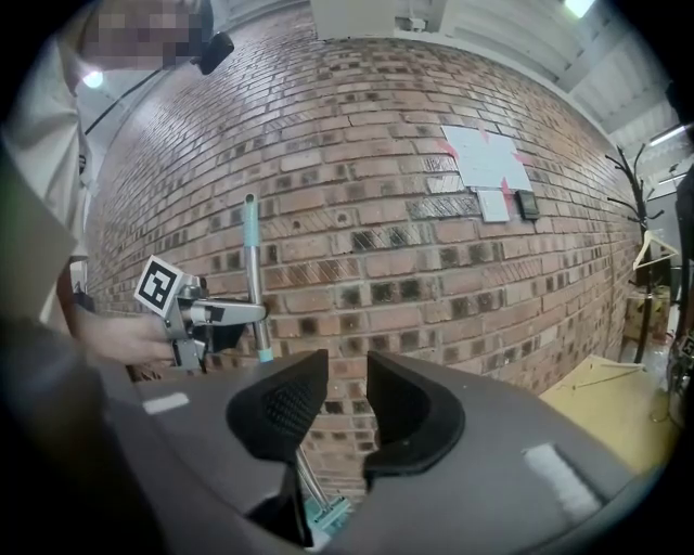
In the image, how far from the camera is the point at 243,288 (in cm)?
39.0

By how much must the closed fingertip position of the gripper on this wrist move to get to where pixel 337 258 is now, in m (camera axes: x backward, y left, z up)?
(-0.264, 0.015, 0.083)

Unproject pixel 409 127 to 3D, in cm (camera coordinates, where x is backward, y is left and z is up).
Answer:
(-35.7, -17.6, 41.0)

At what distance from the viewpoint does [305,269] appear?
0.38 meters

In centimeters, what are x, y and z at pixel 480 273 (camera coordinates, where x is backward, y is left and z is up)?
(-33.7, -32.8, -0.5)

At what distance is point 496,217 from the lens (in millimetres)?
332

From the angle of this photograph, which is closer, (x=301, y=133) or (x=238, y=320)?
(x=238, y=320)

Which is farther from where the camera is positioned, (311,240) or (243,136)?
(243,136)

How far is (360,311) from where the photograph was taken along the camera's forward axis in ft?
1.19

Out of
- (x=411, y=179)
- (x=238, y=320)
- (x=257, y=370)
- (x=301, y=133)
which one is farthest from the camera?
(x=301, y=133)

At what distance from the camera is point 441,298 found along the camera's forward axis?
1.137 feet

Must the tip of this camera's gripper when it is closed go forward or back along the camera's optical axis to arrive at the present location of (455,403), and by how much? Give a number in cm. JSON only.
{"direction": "back", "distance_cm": 6.2}

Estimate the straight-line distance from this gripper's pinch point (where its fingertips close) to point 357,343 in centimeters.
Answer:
28.1

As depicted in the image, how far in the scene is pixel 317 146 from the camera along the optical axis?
0.38m

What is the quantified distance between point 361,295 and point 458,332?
10.10 inches

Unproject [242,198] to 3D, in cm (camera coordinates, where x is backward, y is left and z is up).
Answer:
(-39.7, 29.9, 20.8)

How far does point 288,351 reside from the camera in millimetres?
376

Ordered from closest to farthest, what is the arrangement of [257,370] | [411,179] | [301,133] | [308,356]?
1. [257,370]
2. [308,356]
3. [411,179]
4. [301,133]

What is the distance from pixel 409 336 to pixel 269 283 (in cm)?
36.0

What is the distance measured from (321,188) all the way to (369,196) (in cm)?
12.0

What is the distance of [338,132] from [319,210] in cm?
24.5

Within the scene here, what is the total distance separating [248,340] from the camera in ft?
1.27

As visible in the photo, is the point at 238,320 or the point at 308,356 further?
the point at 238,320

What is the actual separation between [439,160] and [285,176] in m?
0.41

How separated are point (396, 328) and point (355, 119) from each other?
57.9 centimetres

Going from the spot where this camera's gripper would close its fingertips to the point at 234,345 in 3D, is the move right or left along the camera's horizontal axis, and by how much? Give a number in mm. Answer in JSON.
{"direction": "left", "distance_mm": 185}

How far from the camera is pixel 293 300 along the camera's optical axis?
37.7cm
